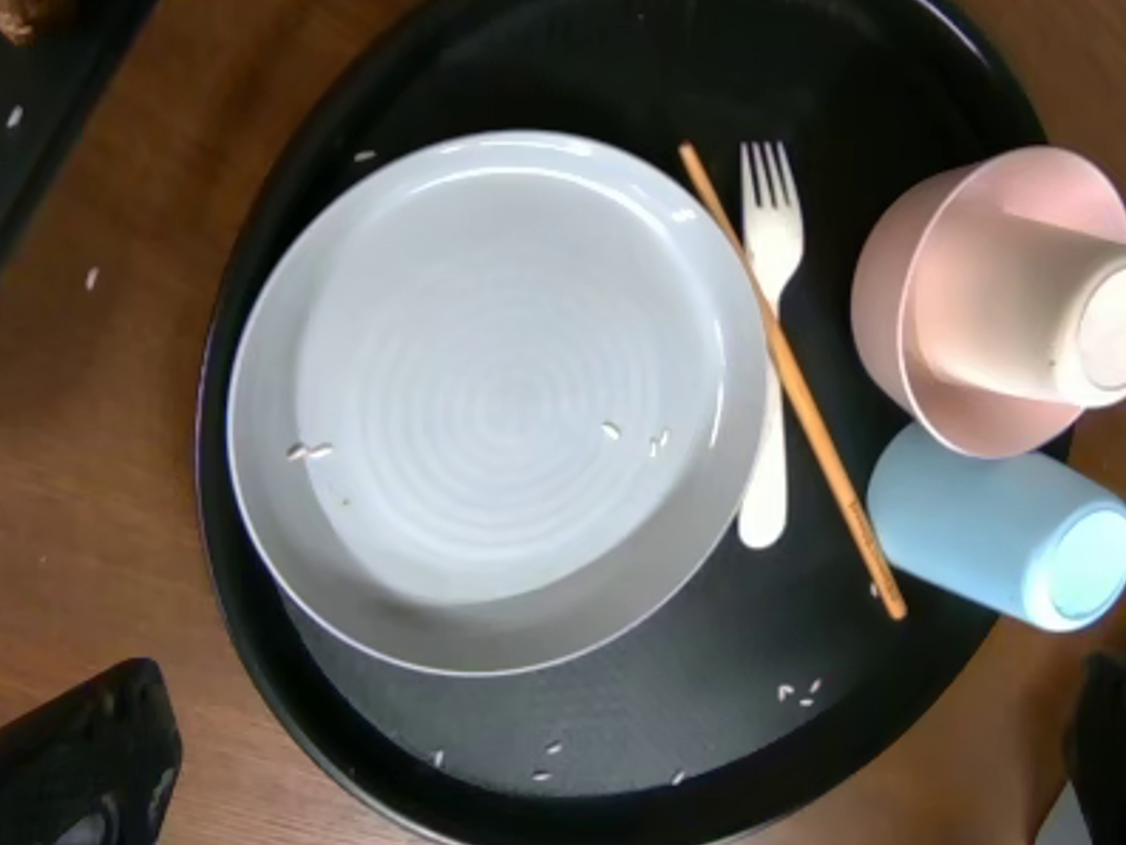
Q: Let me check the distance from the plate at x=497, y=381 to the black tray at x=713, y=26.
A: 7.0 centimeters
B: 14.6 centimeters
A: B: 14.6 centimeters
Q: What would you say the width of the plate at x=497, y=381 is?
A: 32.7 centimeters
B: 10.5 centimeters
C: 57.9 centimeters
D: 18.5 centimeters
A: D: 18.5 centimeters
